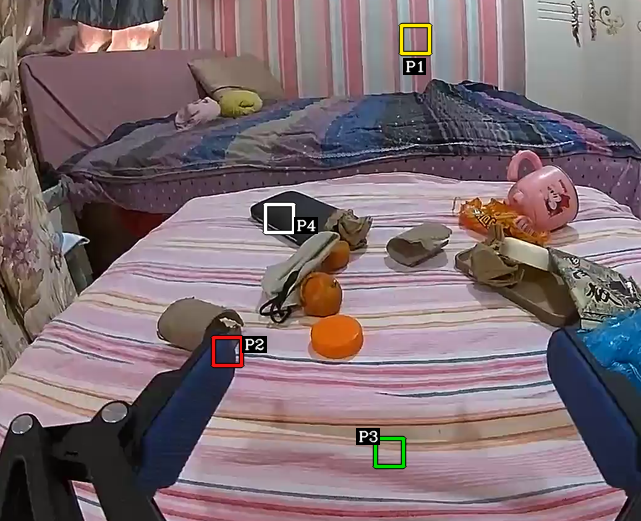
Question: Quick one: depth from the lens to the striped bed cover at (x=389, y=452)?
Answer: 19.5 centimeters.

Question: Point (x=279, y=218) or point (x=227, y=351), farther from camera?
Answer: The farther one is point (x=279, y=218).

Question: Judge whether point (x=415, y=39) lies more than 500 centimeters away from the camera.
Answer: no

